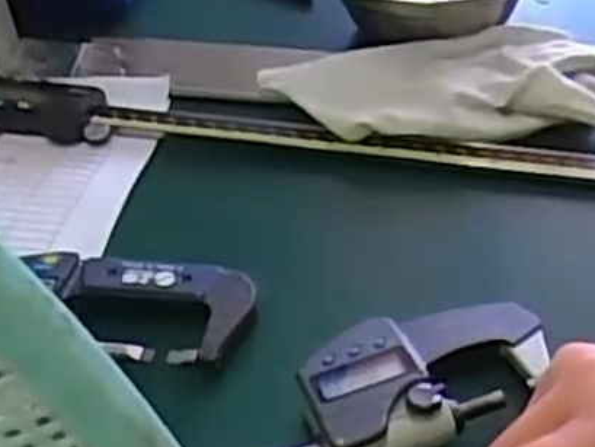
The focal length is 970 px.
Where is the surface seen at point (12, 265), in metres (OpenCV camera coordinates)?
(-0.065, 0.010, 0.235)

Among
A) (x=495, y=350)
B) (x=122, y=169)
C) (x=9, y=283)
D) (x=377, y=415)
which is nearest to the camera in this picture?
(x=9, y=283)

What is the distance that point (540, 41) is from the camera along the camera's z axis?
481 mm

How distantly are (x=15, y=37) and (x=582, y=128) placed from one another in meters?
0.293

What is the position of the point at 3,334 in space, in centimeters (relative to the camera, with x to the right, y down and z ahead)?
(-6.8, 2.6, 23.5)

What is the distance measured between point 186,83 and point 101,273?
14.5 centimetres

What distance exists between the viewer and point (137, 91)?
0.498m

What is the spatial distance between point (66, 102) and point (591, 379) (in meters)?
0.330

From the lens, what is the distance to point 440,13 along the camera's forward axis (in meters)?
0.472

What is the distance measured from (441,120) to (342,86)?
5.2 centimetres

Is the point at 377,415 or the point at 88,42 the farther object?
the point at 88,42

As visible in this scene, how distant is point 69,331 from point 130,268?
142 millimetres

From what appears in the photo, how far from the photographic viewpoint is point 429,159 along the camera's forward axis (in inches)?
17.34

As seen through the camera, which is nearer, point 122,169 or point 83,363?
point 83,363

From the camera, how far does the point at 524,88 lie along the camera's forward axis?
17.42 inches

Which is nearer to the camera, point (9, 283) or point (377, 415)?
point (9, 283)

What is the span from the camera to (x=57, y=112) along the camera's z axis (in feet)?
1.562

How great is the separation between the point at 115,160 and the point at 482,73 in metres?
0.174

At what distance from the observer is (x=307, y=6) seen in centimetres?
55.9

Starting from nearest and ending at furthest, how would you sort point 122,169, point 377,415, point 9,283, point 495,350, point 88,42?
point 9,283 → point 377,415 → point 495,350 → point 122,169 → point 88,42

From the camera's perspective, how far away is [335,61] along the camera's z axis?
48.5cm

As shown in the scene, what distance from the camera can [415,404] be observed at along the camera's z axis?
1.025 ft

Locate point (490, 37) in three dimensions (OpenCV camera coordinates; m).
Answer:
(0.098, -0.094, 0.492)
